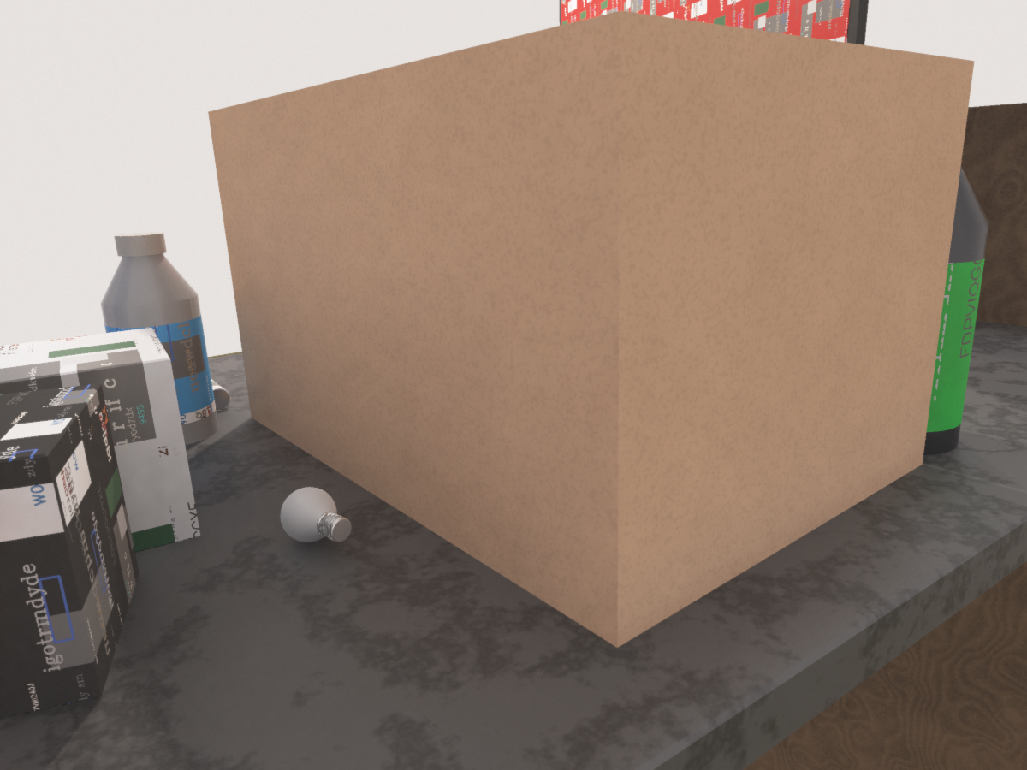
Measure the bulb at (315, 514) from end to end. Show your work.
Physical size: about 2.8 cm
Endpoints: (281, 514), (337, 514)
Apparent size = 337 - 281 = 56 px
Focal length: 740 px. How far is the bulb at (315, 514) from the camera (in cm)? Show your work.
Distance from the camera = focal length * physical size / apparent size = 740 * 2.8 / 56 = 37.0 cm
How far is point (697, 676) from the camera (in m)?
0.27
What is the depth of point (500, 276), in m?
0.29
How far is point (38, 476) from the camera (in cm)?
24.0
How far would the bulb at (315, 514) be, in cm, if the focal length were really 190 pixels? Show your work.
Distance from the camera = focal length * physical size / apparent size = 190 * 2.8 / 56 = 9.5 cm
